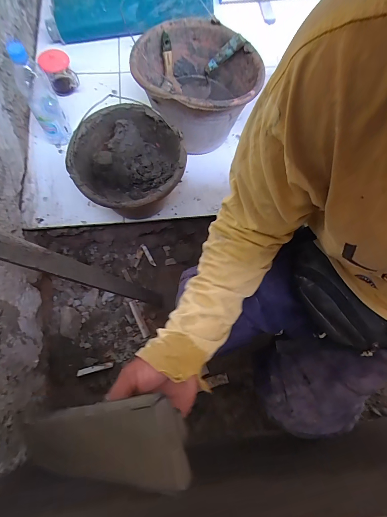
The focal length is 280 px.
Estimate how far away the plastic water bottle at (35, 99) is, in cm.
65.7
